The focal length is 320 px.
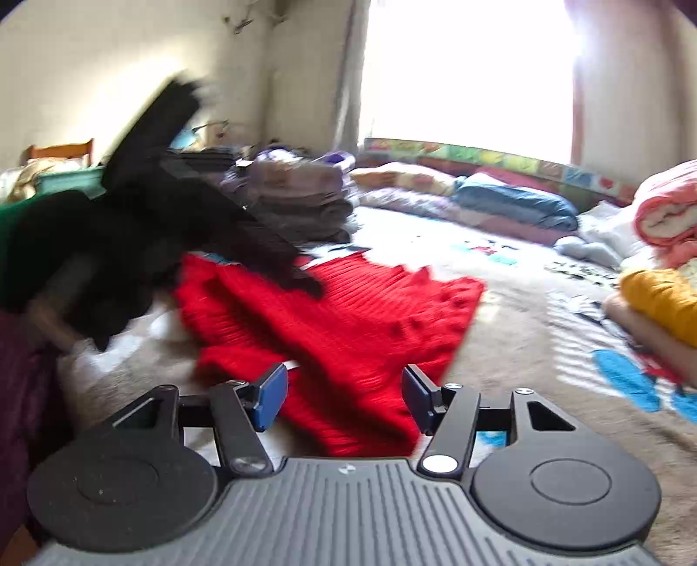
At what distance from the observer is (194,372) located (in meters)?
0.240

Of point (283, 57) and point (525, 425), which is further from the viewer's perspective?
point (283, 57)

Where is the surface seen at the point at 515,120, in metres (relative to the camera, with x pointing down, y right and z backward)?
(-1.036, 1.014, -1.540)

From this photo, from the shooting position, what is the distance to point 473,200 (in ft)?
4.289

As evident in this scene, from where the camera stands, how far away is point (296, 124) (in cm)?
215.4

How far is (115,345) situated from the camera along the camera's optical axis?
256 millimetres

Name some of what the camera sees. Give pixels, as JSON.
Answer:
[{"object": "bright window", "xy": [471, 73]}]

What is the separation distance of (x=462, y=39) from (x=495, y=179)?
1111 millimetres

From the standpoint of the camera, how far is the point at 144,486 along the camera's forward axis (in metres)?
0.043

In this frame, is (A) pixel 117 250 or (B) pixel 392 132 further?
(B) pixel 392 132

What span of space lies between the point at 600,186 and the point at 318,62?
2010mm

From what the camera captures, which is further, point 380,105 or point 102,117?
point 380,105

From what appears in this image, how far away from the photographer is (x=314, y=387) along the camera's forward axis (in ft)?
0.730

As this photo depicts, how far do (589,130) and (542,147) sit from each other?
33.3 centimetres

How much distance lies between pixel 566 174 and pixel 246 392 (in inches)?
75.70

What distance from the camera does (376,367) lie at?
9.90 inches

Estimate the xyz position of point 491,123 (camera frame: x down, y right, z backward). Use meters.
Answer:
(-1.028, 0.883, -1.617)

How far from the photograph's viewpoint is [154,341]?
10.67 inches
